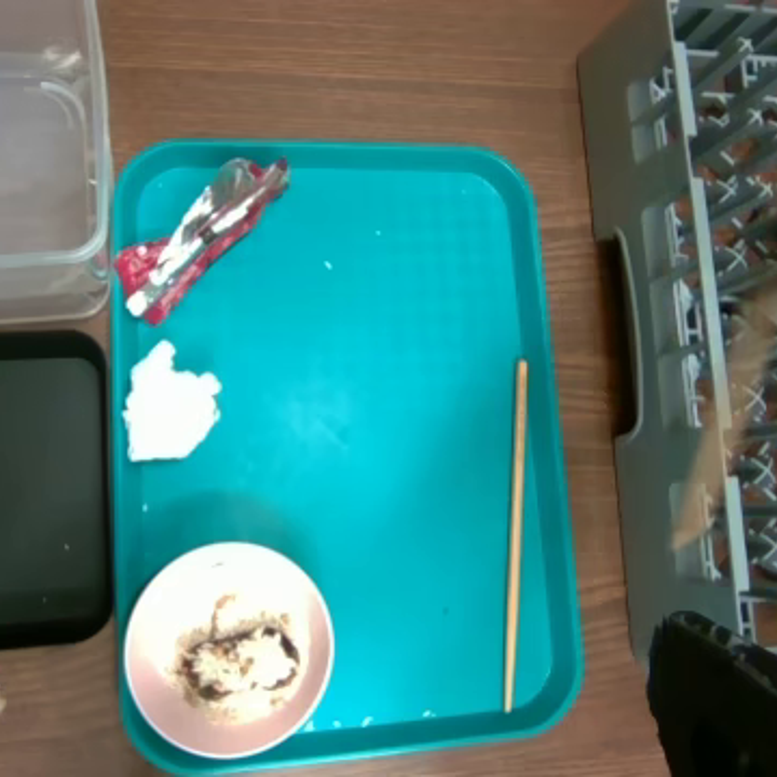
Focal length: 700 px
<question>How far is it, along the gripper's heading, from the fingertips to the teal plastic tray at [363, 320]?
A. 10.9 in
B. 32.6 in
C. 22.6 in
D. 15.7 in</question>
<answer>D.</answer>
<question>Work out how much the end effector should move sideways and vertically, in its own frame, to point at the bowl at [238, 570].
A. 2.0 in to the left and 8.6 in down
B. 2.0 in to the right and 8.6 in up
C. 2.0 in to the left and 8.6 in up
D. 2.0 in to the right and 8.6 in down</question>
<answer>A.</answer>
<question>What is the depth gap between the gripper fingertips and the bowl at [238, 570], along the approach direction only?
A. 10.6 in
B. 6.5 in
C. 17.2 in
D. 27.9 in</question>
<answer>A.</answer>
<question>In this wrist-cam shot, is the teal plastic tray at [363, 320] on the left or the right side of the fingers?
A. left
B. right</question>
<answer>B.</answer>
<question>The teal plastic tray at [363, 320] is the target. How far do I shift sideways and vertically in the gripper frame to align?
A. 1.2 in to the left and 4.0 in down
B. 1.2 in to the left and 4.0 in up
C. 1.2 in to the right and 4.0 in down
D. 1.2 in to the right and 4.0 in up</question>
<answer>C.</answer>
